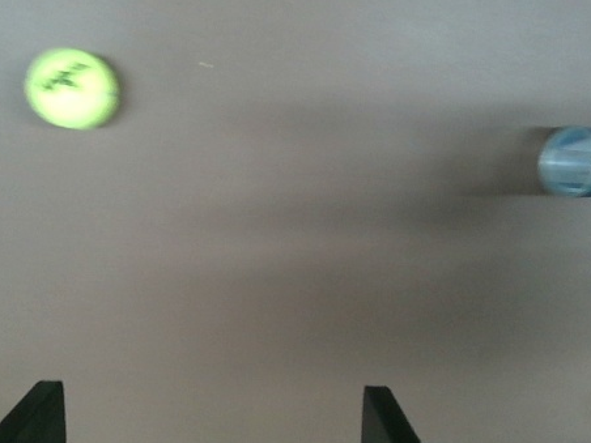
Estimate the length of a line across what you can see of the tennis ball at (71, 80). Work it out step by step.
Real size ≈ 6.5 cm
Endpoints: (71, 50), (71, 128)
Apparent size = 128 − 50 = 78 px
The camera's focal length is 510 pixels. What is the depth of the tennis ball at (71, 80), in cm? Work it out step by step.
Distance from the camera = focal length × real size / apparent size = 510 × 6.5 / 78 = 42.5 cm
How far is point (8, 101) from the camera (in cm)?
47.4
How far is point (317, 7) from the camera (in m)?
0.487
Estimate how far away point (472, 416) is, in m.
0.661
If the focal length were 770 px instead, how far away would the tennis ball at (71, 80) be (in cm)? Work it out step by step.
Distance from the camera = focal length × real size / apparent size = 770 × 6.5 / 78 = 64.2 cm
